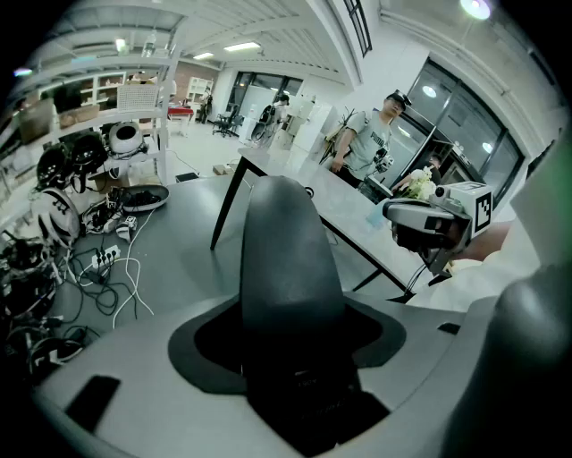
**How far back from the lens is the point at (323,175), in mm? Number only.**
715

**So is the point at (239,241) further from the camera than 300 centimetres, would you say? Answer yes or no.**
No

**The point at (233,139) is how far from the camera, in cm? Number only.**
365.8

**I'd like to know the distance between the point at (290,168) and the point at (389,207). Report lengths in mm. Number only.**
486

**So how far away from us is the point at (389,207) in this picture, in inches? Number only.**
6.0

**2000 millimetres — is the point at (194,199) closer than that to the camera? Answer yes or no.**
Yes

